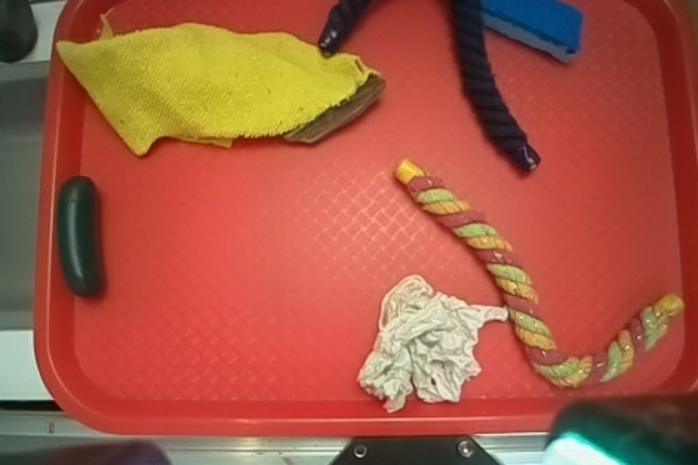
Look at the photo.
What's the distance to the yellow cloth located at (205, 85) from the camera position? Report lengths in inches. It's roughly 10.5 inches from the lens.
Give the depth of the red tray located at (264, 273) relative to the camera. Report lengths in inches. Depth: 11.3 inches.
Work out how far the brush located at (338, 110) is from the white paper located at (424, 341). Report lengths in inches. I'd say 5.5 inches.
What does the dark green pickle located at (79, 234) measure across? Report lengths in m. 0.021 metres, roughly.
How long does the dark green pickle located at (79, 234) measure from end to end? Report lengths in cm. Approximately 6.7 centimetres.
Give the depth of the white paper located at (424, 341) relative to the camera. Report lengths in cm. It's roughly 25.6 centimetres from the lens.
